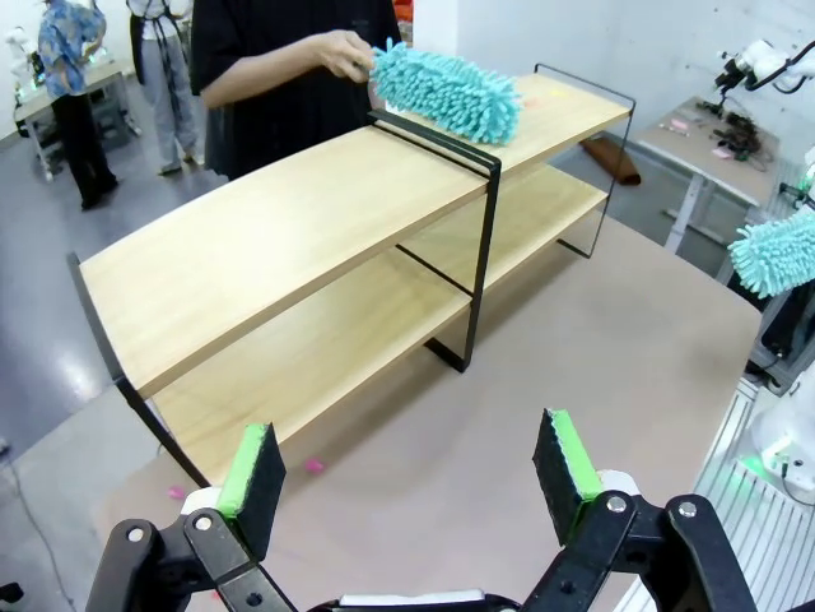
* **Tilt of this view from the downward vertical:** 45 deg
